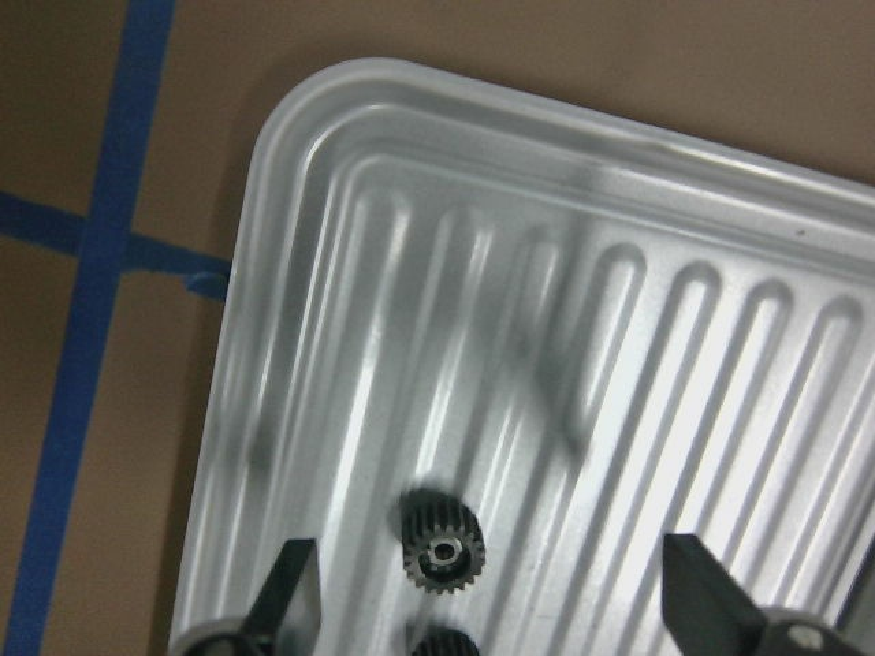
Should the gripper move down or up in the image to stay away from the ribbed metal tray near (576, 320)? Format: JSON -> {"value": "down"}
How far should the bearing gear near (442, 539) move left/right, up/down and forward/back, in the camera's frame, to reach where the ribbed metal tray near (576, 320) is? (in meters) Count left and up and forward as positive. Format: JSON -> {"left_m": -0.034, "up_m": 0.056, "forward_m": -0.003}
